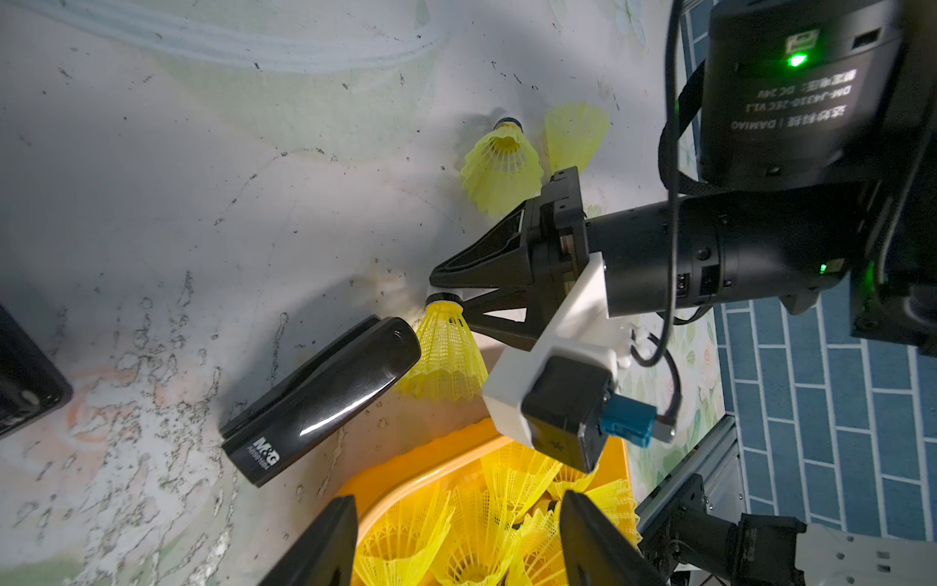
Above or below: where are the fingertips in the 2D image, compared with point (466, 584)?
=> above
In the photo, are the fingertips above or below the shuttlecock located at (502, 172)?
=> below
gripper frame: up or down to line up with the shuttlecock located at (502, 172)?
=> up
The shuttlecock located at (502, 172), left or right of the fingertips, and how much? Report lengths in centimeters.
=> right: 3.7
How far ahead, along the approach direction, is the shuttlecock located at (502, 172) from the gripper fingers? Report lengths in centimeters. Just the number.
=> 22.9
